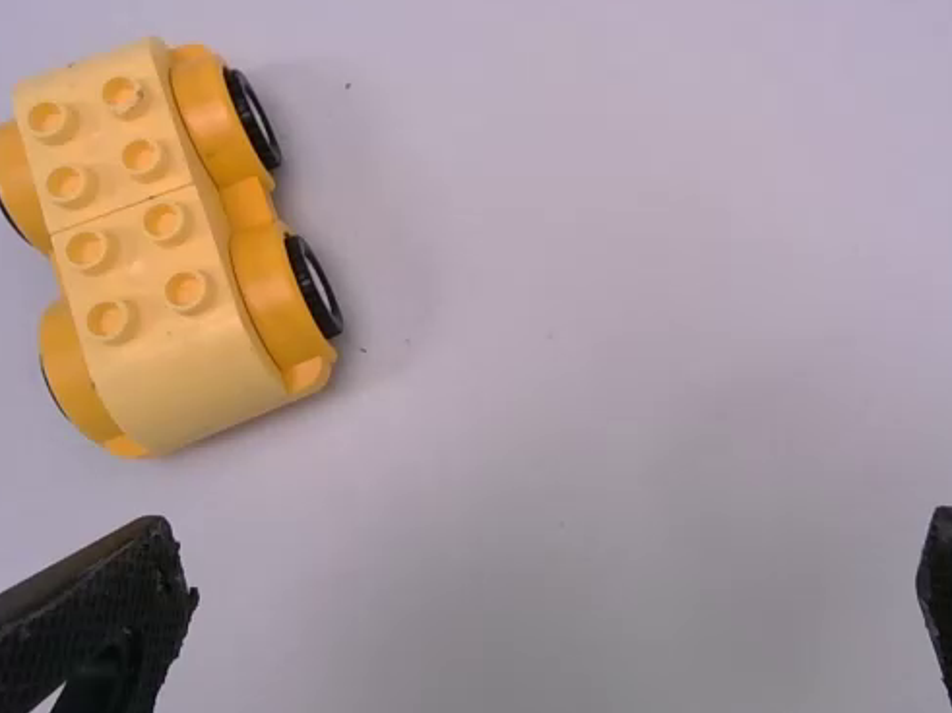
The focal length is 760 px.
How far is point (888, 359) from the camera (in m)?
0.198
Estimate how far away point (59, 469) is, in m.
0.181
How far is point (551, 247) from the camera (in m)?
0.201
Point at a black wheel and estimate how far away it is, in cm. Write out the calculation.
Pixel: (309, 278)
Endpoints: (290, 236), (336, 334)
Size in pixels = √((336 − 290)² + (334 − 236)²) = 108 px
Physical size ≈ 2.5 cm
Depth = focal length × physical size ÷ size in pixels = 760 × 2.5 ÷ 108 = 17.6 cm
